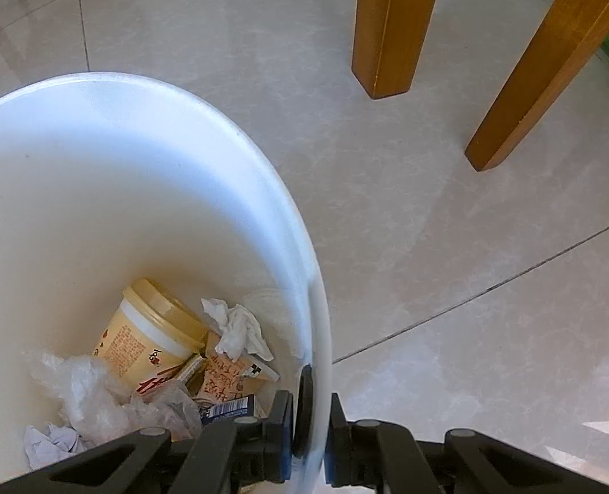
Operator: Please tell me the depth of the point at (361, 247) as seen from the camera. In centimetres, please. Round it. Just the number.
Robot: 39
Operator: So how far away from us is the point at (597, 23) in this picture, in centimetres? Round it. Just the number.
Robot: 22
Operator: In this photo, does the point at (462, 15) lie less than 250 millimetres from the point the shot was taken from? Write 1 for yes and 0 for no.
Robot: 0
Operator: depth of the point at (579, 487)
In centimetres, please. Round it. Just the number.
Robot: 5
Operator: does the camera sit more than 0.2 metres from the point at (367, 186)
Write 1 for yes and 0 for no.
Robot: 1
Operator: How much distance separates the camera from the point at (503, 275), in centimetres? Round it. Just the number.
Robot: 39
